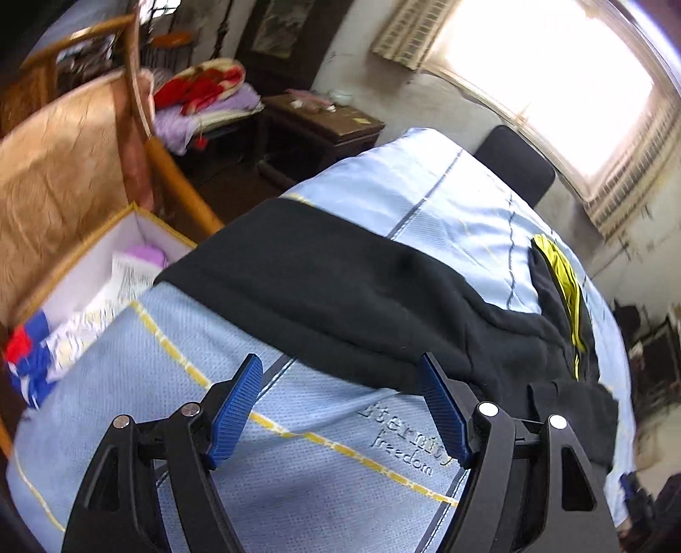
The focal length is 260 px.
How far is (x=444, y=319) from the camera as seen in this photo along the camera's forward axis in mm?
186

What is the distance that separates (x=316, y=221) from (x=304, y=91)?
51.06 inches

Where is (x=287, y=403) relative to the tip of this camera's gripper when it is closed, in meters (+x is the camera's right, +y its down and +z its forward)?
(-0.029, 0.026, -0.001)

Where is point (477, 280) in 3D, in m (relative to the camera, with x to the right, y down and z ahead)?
(0.147, -0.009, 0.257)

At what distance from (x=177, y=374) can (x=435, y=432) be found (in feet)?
0.533

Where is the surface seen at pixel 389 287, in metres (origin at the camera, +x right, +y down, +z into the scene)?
(0.035, -0.001, 0.193)

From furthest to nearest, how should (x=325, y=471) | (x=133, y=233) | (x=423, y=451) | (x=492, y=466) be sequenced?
(x=133, y=233) > (x=423, y=451) > (x=325, y=471) > (x=492, y=466)

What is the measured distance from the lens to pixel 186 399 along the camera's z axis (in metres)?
0.105

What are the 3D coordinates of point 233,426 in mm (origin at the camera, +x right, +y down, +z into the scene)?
(-38, 48, 78)

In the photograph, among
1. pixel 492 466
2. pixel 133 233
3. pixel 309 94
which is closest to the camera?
pixel 492 466

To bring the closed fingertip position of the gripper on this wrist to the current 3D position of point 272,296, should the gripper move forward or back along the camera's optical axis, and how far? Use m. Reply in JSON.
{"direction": "forward", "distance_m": 0.023}

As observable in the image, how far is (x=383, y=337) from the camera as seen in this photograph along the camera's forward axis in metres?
0.161

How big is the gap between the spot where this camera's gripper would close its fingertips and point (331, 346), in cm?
2.2

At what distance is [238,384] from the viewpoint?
89 millimetres

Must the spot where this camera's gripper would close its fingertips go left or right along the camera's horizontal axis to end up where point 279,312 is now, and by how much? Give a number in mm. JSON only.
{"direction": "left", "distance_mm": 36}

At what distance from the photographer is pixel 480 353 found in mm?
177

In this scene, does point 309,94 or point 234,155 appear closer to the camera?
point 309,94

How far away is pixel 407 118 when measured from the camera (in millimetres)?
1160

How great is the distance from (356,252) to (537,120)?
140.2 centimetres

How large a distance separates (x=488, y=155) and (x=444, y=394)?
1386mm

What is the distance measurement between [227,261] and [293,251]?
0.151 ft

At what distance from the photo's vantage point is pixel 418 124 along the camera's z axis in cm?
115.7

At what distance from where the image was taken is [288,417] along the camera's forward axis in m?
0.125

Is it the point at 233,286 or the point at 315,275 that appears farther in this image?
the point at 315,275

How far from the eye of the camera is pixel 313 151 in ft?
3.867

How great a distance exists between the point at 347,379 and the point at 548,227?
69.7 cm

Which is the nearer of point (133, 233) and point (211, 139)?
point (133, 233)
